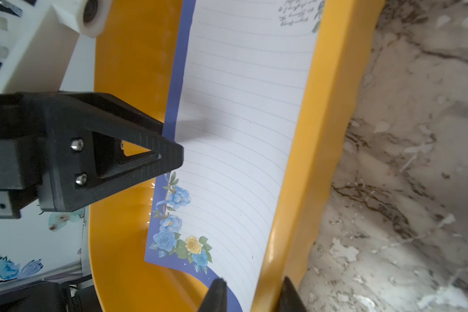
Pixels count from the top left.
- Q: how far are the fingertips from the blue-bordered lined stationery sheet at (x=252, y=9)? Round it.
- 16 cm
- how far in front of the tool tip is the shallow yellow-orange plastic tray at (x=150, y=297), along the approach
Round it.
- 9 cm
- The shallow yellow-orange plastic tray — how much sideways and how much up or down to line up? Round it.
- Left: 10 cm / down: 14 cm
